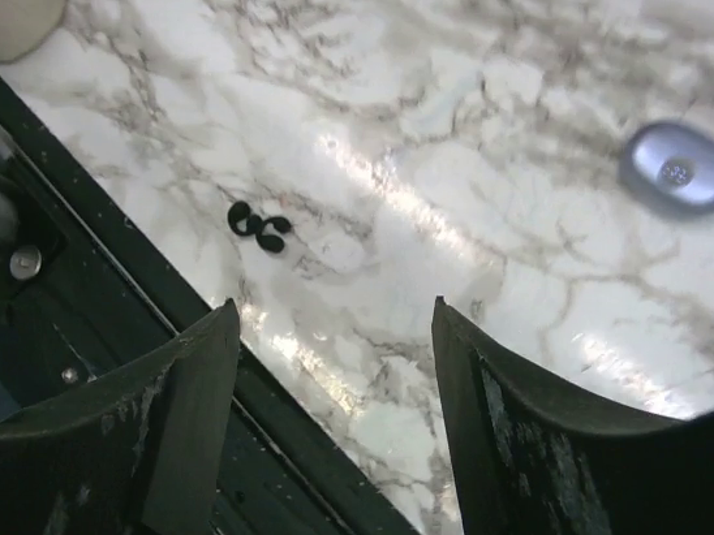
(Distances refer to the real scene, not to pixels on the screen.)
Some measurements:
Going straight from the point at [59, 61] to the point at [632, 365] covers 50.8 cm.
Looking through the camera, the point at [102, 202] is about 40.6 cm away.
The range from the camera to the point at [314, 380] is 33.8 cm.
The z-distance from the camera to the point at [632, 365] is 29.5 cm.
The depth at the point at [59, 61] is 44.3 cm.
The camera is separated from the point at [482, 17] by 35.4 cm.
Looking at the point at [108, 478] and the point at [50, 124], what sits nearer the lens is the point at [108, 478].
